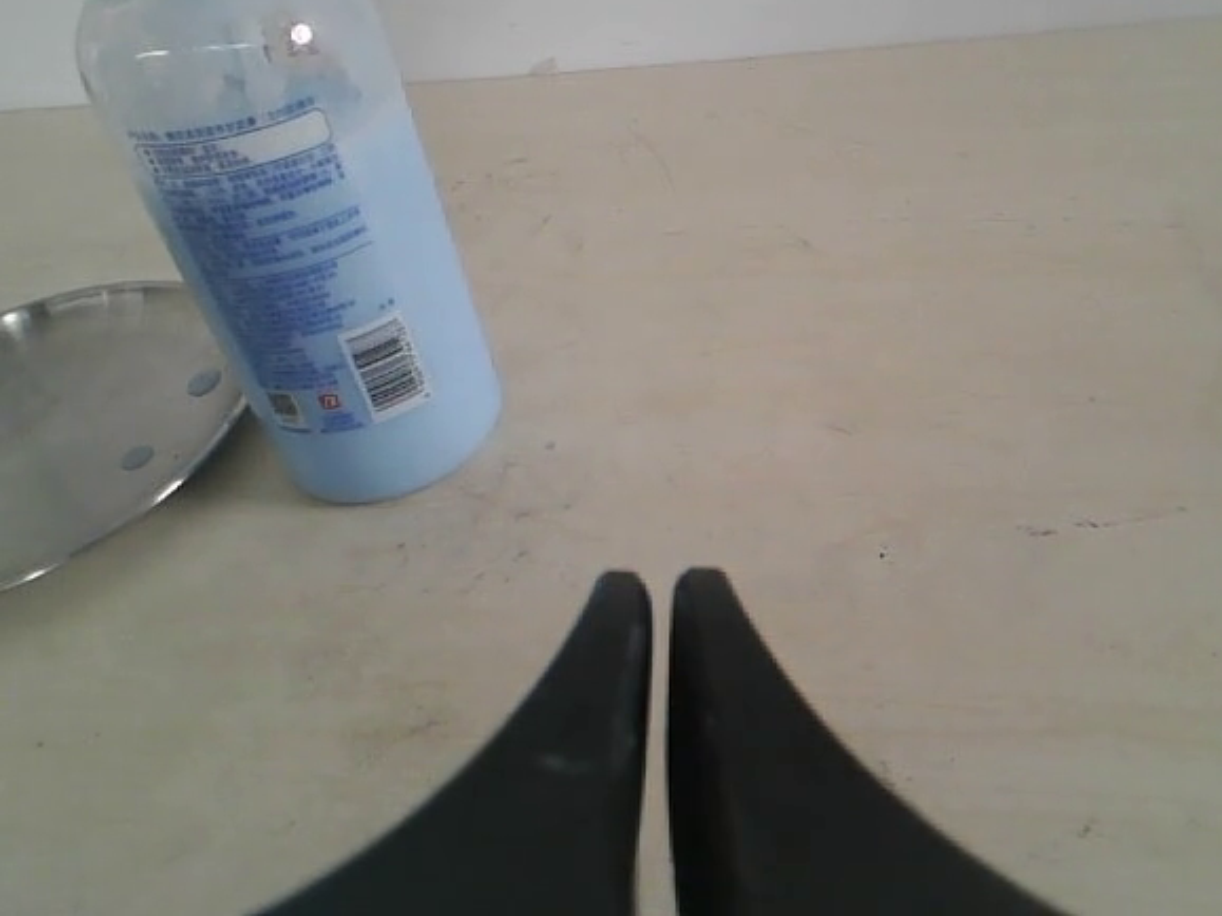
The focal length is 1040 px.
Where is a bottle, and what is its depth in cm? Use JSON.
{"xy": [237, 62], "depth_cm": 29.1}
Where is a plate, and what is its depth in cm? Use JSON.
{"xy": [119, 393], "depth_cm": 46.9}
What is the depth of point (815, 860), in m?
0.065
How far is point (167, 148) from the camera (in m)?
0.298
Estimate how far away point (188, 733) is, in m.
0.315
